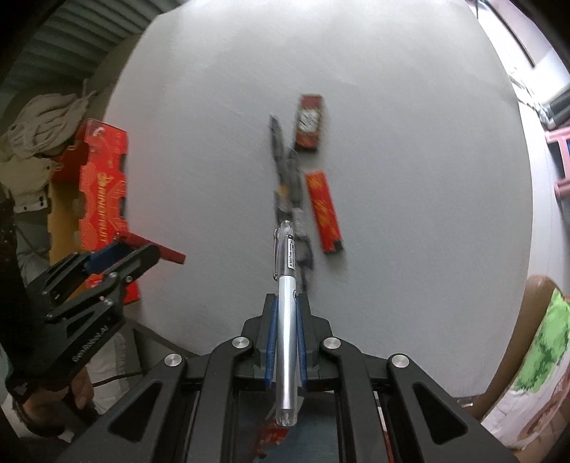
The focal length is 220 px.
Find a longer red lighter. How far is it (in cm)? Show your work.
Location: (325, 214)
Endpoints: (314, 171), (334, 252)
Apparent size = sqrt((334 - 314)^2 + (252 - 171)^2) = 83 px
Actual size: about 7.5 cm
Depth = focal length * actual size / apparent size = 220 * 7.5 / 83 = 19.9 cm
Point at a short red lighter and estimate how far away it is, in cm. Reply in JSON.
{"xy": [311, 123], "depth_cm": 19.2}
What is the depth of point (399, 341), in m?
0.192
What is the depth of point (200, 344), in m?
0.246
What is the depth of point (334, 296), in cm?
20.6
